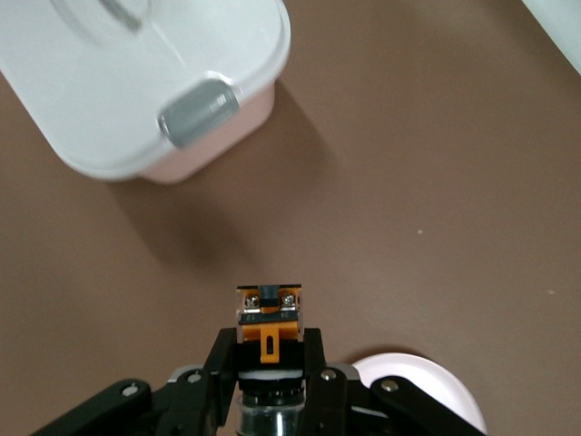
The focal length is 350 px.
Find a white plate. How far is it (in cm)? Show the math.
Pixel: (427, 374)
Opposite edges: (363, 359), (477, 405)
Apparent size = √((477 - 363)² + (405 - 359)²) = 123 px
Real size ≈ 13.5 cm
Distance = focal length × real size / apparent size = 350 × 13.5 / 123 = 38.4 cm
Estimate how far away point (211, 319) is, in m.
0.418
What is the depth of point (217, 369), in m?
0.125
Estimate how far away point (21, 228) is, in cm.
44.1
